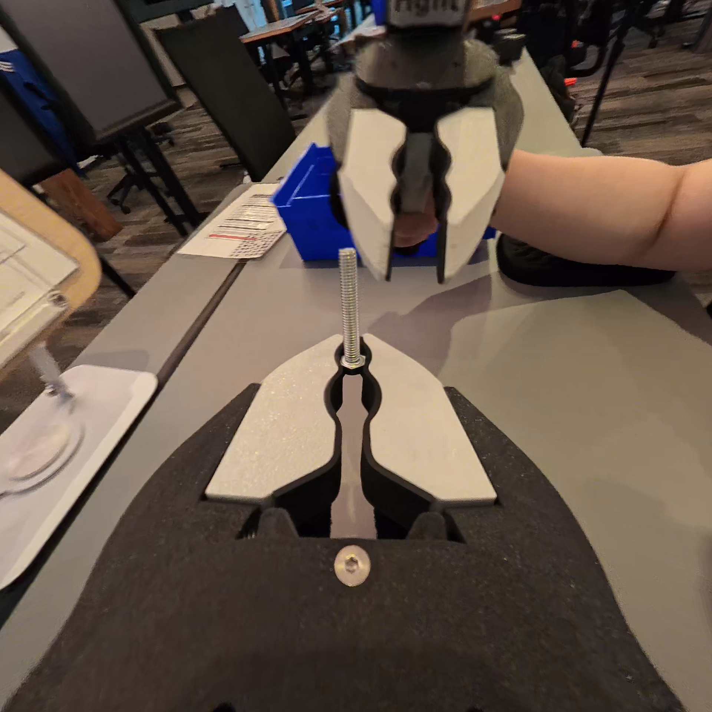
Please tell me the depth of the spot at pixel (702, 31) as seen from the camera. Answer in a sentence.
In this image, the depth of the spot at pixel (702, 31) is roughly 257.3 cm.
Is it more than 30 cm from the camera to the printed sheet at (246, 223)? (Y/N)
Y
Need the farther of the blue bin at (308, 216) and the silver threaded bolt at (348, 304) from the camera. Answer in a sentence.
From the camera's viewpoint, the farther of the blue bin at (308, 216) and the silver threaded bolt at (348, 304) is the blue bin.
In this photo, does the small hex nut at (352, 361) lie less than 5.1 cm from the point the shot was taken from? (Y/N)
N
